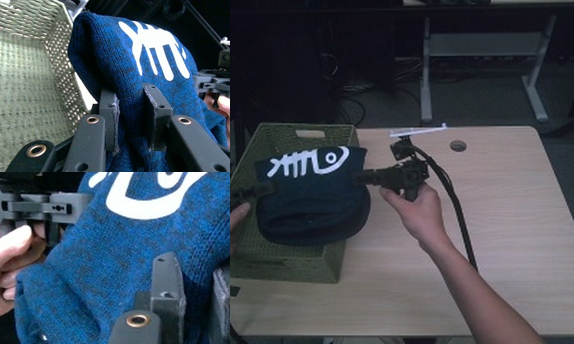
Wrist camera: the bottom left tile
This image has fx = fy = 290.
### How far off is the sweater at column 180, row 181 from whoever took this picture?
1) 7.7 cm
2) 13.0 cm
2

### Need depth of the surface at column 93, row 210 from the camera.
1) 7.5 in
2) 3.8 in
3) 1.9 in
1

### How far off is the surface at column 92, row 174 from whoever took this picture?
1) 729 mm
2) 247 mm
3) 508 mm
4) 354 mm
2

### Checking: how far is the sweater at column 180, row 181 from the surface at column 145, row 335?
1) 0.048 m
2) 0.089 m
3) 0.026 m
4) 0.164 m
2

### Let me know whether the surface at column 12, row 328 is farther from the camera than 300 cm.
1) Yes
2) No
2

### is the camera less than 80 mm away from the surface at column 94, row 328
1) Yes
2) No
2

